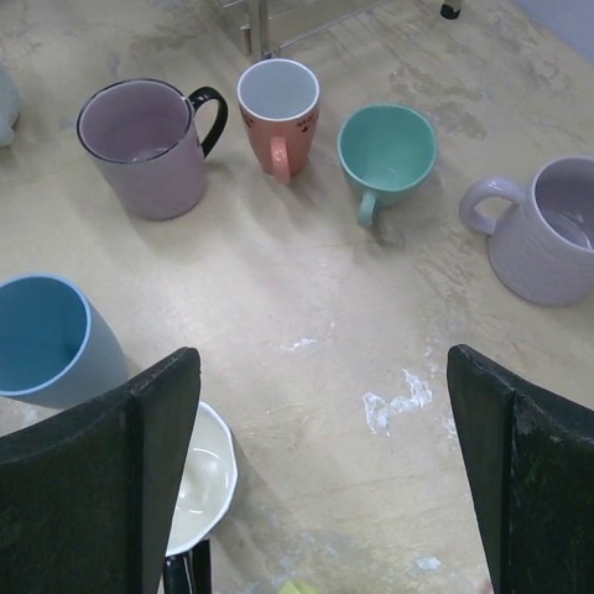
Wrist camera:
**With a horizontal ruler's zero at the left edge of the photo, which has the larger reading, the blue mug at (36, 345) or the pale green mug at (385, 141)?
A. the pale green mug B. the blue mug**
A

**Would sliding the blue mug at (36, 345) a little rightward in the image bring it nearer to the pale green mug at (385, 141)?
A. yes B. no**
A

